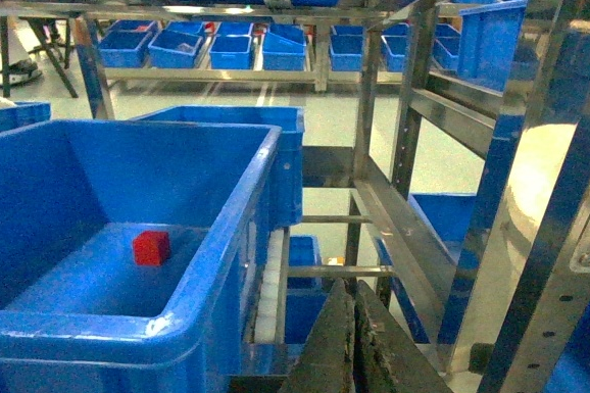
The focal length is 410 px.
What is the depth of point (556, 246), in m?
0.363
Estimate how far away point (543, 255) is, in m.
0.374
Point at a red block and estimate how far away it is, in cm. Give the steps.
Pixel: (151, 247)
Opposite edges: (133, 248), (169, 248)
Span in pixels = 169 − 133 = 36 px
Real span ≈ 4.6 cm
Distance from the camera = focal length × real span ÷ span in pixels = 410 × 4.6 ÷ 36 = 52.4 cm
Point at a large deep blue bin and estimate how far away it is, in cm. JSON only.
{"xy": [98, 345], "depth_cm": 17.0}
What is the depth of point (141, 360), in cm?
17.4
